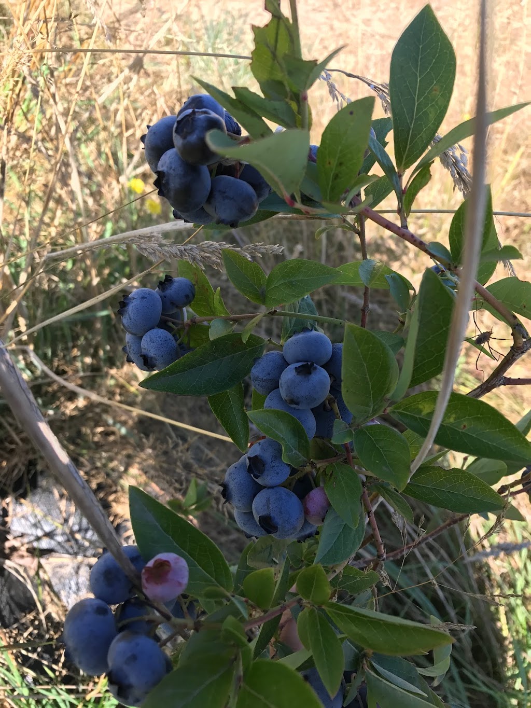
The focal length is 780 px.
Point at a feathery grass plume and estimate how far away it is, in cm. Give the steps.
Position in the image: (198, 251)
Edges: (120, 244), (280, 252)
Size in the image = √((280 - 120)² + (252 - 244)²) = 160 px
Real size ≈ 5.0 cm
Distance from the camera = focal length × real size / size in the image = 780 × 5.0 / 160 = 24.4 cm
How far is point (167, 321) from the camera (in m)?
0.21
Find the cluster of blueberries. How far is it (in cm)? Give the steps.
Position in the image: (265, 462)
Edges: (265, 535), (314, 331)
Size in the image = √((314 - 265)² + (535 - 331)²) = 210 px
Real size ≈ 5.2 cm
Distance from the camera = focal length × real size / size in the image = 780 × 5.2 / 210 = 19.3 cm
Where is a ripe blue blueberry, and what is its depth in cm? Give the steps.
Position in the image: (89, 635)
Edges: (88, 673), (90, 597)
Size in the image = √((90 - 88)² + (673 - 597)²) = 76 px
Real size ≈ 1.6 cm
Distance from the camera = focal length × real size / size in the image = 780 × 1.6 / 76 = 16.4 cm
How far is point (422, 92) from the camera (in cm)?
19.4
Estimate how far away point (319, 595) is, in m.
0.18
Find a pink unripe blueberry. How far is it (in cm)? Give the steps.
Position in the image: (165, 577)
Edges: (149, 598), (180, 556)
Size in the image = √((180 - 149)² + (598 - 556)²) = 52 px
Real size ≈ 1.1 cm
Distance from the camera = focal length × real size / size in the image = 780 × 1.1 / 52 = 16.5 cm
